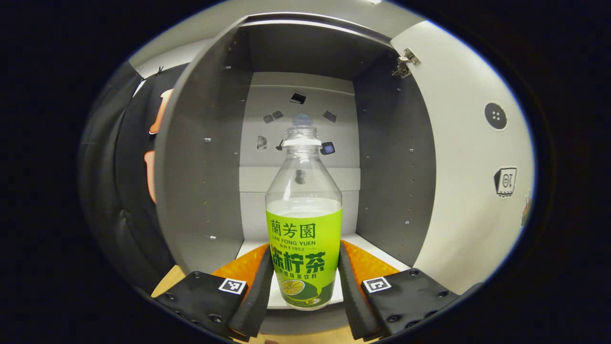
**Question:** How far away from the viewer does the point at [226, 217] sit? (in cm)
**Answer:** Approximately 27 cm.

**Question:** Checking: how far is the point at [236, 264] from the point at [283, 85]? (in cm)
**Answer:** roughly 54 cm

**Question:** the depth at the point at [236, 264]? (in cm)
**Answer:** It's about 9 cm away.

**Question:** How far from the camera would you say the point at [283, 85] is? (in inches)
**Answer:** 17 in.

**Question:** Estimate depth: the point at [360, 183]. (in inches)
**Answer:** I'd estimate 18 in.

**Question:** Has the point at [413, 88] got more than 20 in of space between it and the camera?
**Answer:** no

